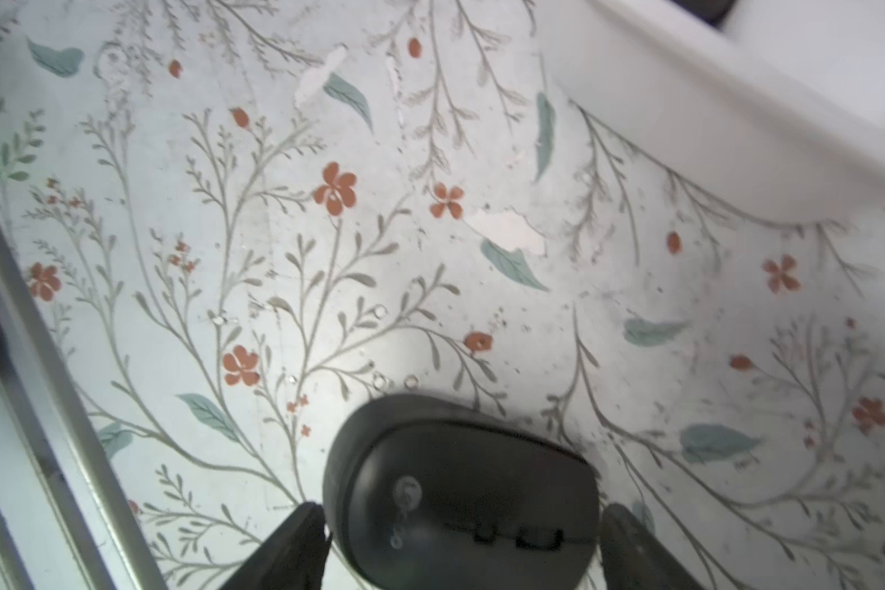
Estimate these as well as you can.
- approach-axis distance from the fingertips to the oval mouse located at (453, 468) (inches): 1.0
